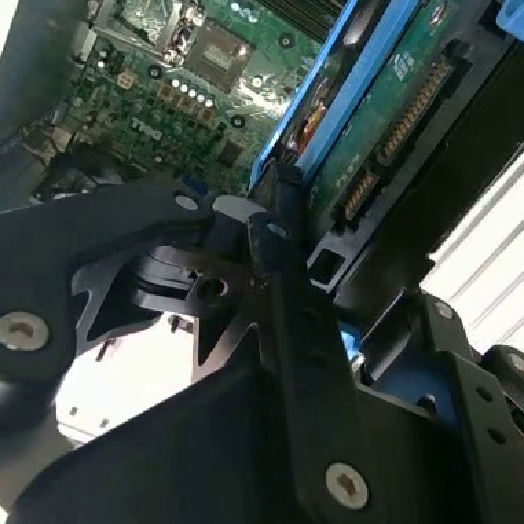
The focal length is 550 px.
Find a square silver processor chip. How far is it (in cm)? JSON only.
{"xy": [219, 55], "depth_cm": 41.7}
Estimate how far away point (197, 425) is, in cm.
7.0
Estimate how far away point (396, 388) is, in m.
0.114
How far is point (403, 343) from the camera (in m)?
0.122
